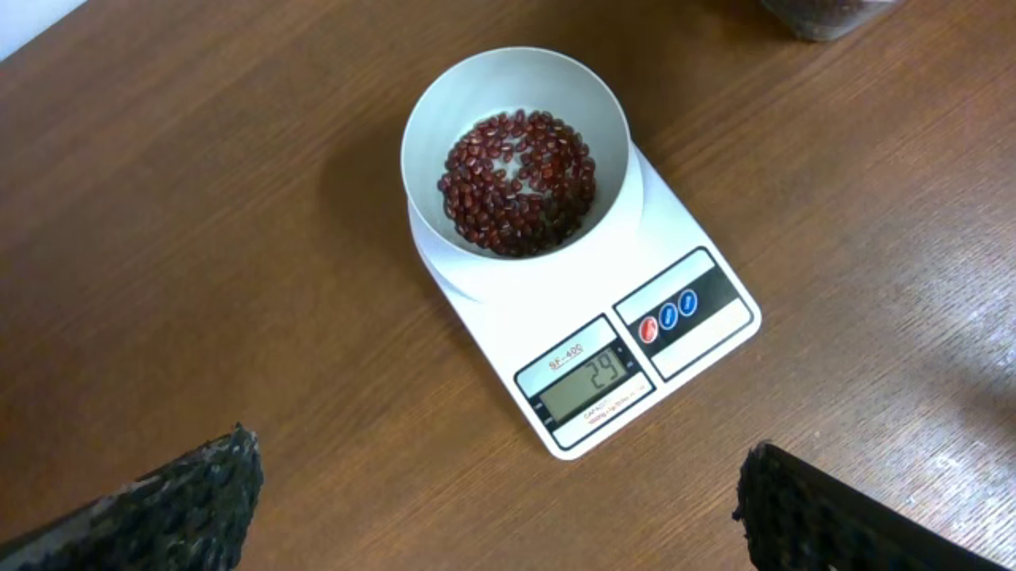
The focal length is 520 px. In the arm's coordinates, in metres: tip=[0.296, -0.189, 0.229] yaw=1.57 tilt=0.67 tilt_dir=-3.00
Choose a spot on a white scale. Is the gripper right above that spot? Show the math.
White scale: at (594, 351)
Going straight down, the gripper lands at: (548, 418)
Offset right in the picture ≈ 0.028 m
Offset up in the picture ≈ 0.040 m
Picture right, in the arm's axes = (cos(yaw), sin(yaw)) = (cos(1.57), sin(1.57)) = (0.001, 1.000)
Picture up, in the arm's axes = (-sin(yaw), cos(yaw)) = (-1.000, 0.001)
Move = offset right · picture right + offset up · picture up = 0.028 · (0.001, 1.000) + 0.040 · (-1.000, 0.001) = (-0.040, 0.028) m
Target = tip + move = (0.296, -0.189) + (-0.040, 0.028) = (0.256, -0.161) m
Length of the move = √((-0.040)² + 0.028²) = 0.049 m
Lined up (within 0.02 m)? 0.049 ≥ 0.02, so no
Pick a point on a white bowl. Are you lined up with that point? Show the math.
White bowl: at (513, 78)
Going straight down, the gripper lands at: (548, 418)
Offset right in the picture ≈ -0.016 m
Offset up in the picture ≈ 0.190 m
Picture right, in the arm's axes = (cos(yaw), sin(yaw)) = (cos(1.57), sin(1.57)) = (0.001, 1.000)
Picture up, in the arm's axes = (-sin(yaw), cos(yaw)) = (-1.000, 0.001)
Move = offset right · picture right + offset up · picture up = -0.016 · (0.001, 1.000) + 0.190 · (-1.000, 0.001) = (-0.190, -0.016) m
Target = tip + move = (0.296, -0.189) + (-0.190, -0.016) = (0.106, -0.205) m
Length of the move = √((-0.190)² + (-0.016)²) = 0.191 m
Lined up (within 0.02 m)? 0.191 ≥ 0.02, so no
